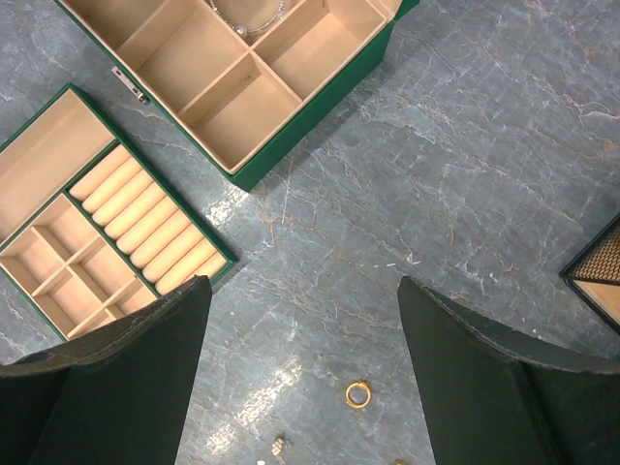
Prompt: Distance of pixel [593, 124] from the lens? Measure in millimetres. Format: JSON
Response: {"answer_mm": 329}

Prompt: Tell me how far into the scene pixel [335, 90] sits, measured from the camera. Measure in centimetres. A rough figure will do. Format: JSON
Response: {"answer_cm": 30}

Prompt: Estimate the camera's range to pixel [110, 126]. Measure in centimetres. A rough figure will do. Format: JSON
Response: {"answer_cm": 33}

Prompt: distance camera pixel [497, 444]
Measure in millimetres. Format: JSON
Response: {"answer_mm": 75}

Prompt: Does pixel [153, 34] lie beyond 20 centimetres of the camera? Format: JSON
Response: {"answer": true}

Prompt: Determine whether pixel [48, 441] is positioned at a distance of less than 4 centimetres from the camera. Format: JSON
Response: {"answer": false}

